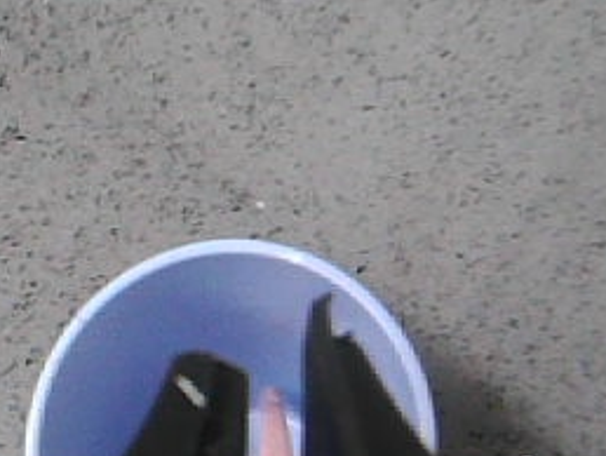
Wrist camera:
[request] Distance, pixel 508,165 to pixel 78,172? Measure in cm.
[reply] 13.4 cm.
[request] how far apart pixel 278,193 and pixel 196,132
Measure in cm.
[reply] 3.4 cm.
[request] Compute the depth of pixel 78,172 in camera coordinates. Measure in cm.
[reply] 36.1 cm.
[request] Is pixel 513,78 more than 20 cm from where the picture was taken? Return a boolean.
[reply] True
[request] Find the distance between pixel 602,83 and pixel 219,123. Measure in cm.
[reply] 12.2 cm.
